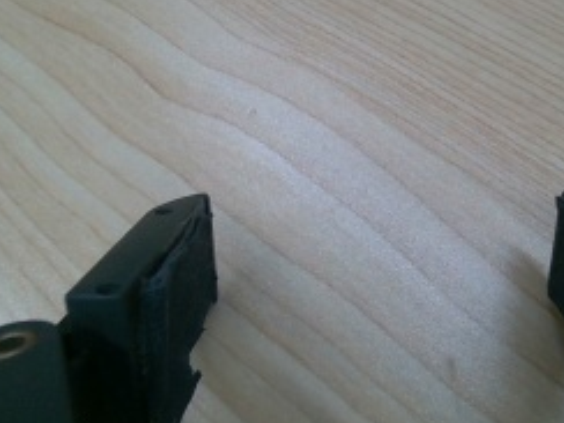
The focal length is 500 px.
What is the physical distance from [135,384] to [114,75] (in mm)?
97

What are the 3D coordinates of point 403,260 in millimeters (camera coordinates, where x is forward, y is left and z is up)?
(106, -26, -10)

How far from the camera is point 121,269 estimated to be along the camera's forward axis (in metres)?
0.069

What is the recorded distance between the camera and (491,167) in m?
0.114

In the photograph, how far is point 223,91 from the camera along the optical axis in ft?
0.435

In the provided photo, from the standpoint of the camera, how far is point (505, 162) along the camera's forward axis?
0.374 feet

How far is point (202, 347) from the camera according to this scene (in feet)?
0.336

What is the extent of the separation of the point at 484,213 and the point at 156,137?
3.17 inches

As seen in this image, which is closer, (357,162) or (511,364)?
(511,364)

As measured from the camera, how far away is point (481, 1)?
140 millimetres

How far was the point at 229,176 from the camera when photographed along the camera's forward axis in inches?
4.72

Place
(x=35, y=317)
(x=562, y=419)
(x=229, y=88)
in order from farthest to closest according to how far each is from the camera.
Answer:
(x=229, y=88)
(x=35, y=317)
(x=562, y=419)

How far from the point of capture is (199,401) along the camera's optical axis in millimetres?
98

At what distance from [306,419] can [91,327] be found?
0.047 meters

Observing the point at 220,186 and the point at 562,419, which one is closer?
the point at 562,419

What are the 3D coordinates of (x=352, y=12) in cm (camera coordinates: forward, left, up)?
(14.2, -2.1, 5.8)

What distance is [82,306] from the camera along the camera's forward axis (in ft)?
0.209

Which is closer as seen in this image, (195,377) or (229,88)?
(195,377)

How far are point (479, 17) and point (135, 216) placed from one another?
0.354 ft

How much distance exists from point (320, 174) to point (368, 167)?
12 millimetres

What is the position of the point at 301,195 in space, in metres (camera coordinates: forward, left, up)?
(0.116, -0.005, 0.004)

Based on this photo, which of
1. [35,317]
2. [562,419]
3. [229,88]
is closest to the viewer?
[562,419]
